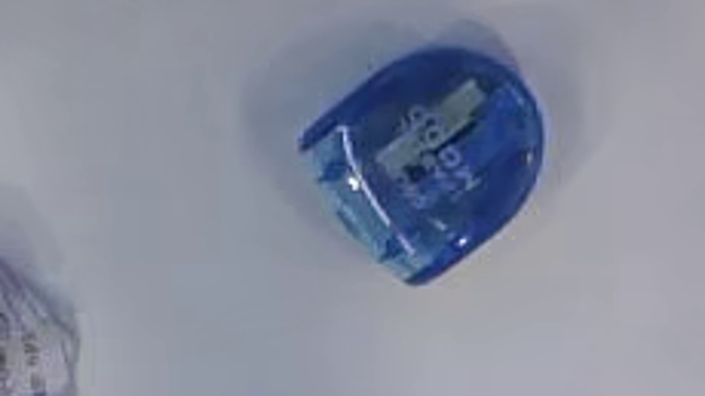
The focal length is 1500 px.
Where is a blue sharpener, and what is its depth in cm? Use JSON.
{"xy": [427, 158], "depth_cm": 26.8}
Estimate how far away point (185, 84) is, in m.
0.29
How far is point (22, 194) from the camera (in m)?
0.30
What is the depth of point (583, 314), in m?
0.28
